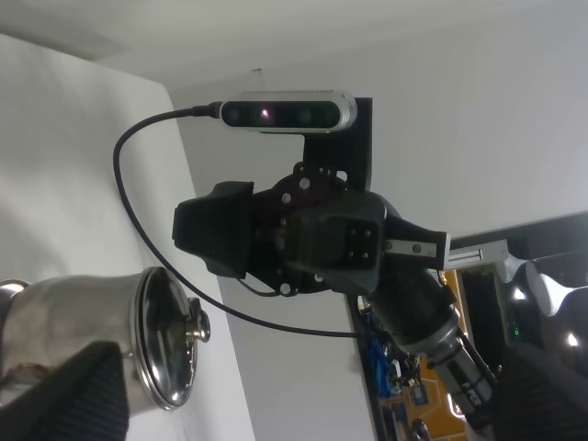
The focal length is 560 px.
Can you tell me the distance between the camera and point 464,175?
1.947 feet

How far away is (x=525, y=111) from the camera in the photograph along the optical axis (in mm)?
579

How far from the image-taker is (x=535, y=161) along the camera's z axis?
589mm

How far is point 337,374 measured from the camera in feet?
1.96

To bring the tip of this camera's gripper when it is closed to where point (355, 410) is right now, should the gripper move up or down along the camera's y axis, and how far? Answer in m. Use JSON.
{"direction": "down", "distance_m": 0.171}

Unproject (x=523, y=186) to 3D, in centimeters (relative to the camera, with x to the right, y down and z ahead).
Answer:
(23.8, -4.0, 59.6)

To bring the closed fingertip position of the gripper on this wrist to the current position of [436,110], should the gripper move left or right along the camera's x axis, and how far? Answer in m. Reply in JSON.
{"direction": "right", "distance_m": 0.139}

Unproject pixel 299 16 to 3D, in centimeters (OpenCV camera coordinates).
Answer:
(0.1, -16.4, 44.2)

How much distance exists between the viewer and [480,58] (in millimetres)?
567

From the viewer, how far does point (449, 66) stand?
569 millimetres

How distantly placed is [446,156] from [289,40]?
0.21 meters

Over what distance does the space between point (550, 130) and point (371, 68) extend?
19.7 centimetres

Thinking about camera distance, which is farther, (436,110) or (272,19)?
(436,110)

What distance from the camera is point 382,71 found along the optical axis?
57.1cm

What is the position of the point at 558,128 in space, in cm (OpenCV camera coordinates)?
(26.8, -9.9, 58.1)

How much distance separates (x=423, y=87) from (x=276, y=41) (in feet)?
0.57

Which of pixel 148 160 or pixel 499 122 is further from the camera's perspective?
pixel 499 122

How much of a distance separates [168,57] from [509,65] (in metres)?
0.34

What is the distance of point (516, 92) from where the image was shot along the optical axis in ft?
1.89

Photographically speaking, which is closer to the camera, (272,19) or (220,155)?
(272,19)

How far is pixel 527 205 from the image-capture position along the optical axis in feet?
1.97

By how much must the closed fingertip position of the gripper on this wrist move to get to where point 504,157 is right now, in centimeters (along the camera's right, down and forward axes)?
(21.3, -10.0, 46.5)

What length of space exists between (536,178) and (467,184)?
72mm

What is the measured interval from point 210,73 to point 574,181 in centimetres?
39.1

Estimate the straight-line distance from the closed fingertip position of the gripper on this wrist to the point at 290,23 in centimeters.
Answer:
38.2
